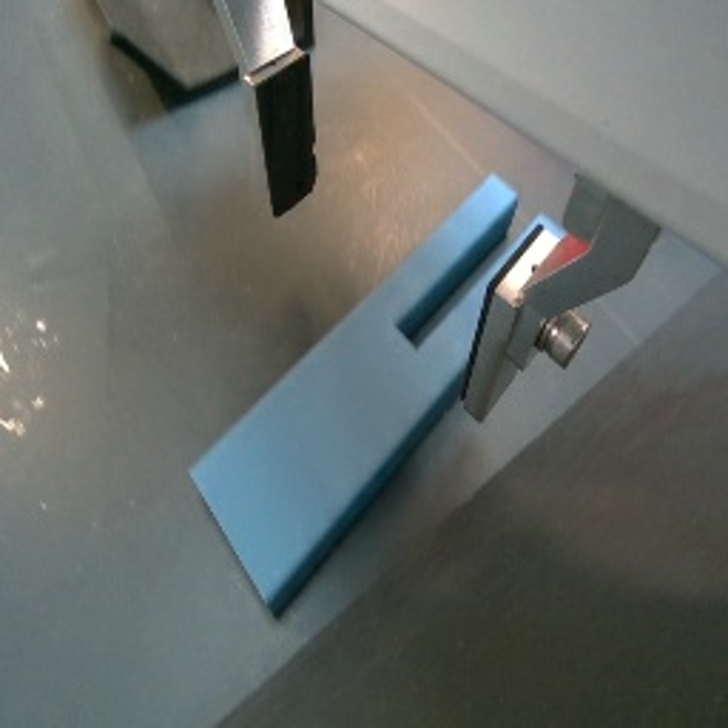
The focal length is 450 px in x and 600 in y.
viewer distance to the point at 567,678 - 0.080 meters.
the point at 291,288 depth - 0.182 meters.
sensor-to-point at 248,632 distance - 0.129 meters.
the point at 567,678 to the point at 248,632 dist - 0.087 meters.
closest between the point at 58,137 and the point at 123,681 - The point at 123,681.
